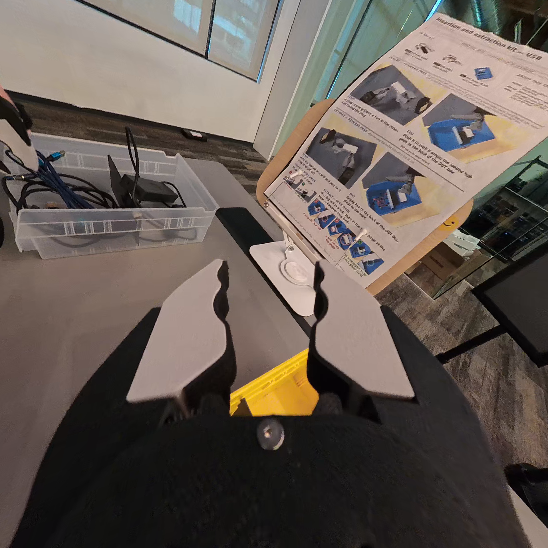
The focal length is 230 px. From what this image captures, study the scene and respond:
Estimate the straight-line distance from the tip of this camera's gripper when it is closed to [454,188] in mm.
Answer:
329

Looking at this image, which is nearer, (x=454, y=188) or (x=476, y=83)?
(x=454, y=188)

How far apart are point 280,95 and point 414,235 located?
346.2 cm

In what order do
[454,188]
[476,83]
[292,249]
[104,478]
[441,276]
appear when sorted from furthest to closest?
[441,276]
[292,249]
[476,83]
[454,188]
[104,478]

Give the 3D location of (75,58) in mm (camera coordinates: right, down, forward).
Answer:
(-1639, -1775, 1895)

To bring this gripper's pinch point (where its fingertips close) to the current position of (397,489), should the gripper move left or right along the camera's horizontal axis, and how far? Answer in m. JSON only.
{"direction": "right", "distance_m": 0.024}

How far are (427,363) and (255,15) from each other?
3.678 metres

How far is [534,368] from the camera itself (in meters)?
2.302

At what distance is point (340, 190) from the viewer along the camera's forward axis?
40.6 cm

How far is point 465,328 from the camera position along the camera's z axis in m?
2.303

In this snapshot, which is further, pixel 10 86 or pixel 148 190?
pixel 10 86

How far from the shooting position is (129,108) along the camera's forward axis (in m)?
2.330

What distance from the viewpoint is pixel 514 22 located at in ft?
12.027

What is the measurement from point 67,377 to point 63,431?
12.10 inches

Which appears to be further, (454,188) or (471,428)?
(454,188)

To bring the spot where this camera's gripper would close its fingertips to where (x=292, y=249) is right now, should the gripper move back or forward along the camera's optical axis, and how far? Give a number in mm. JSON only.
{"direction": "forward", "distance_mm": 468}

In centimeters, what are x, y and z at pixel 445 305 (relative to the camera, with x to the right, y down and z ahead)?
(184.8, 33.9, 247.0)

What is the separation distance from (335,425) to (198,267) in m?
0.458

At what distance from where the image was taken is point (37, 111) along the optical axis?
73.90 inches

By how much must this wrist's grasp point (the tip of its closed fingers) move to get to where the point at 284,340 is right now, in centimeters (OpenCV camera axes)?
(2.2, 13.3, 29.3)

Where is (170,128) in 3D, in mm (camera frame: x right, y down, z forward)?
(-1226, -1719, 2723)

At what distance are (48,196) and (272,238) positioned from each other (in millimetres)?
475

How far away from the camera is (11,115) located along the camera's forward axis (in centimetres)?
29.9

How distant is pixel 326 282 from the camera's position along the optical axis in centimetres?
10.5

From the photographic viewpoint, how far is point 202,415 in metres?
0.056

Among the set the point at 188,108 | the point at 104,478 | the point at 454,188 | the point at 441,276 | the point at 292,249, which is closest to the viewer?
the point at 104,478

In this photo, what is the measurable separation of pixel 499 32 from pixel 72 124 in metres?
6.339
